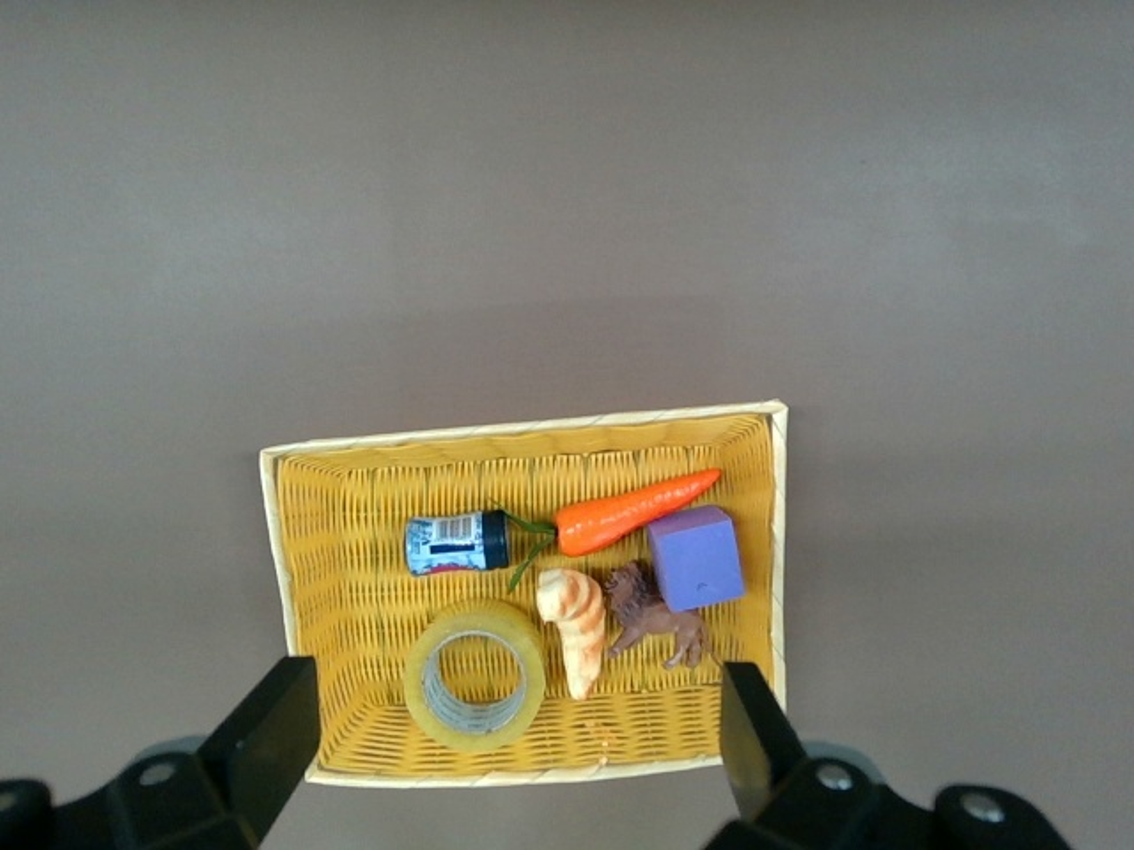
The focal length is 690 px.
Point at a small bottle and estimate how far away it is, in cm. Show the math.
Pixel: (466, 540)
Edge pixels: (407, 547), (506, 539)
Size in the image = √((506 - 407)² + (547 - 539)²) = 99 px
Actual size ≈ 7.6 cm
Depth = focal length × actual size / size in the image = 690 × 7.6 / 99 = 53.0 cm
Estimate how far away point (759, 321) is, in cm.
55.5
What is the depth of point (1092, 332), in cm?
56.1
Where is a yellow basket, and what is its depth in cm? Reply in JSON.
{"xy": [341, 496], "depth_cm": 56.3}
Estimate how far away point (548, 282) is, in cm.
54.6
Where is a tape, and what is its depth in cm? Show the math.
Pixel: (473, 726)
Edge pixels: (468, 602), (480, 750)
Size in the image = √((480 - 468)² + (750 - 602)²) = 148 px
Actual size ≈ 11.5 cm
Depth = focal length × actual size / size in the image = 690 × 11.5 / 148 = 53.6 cm
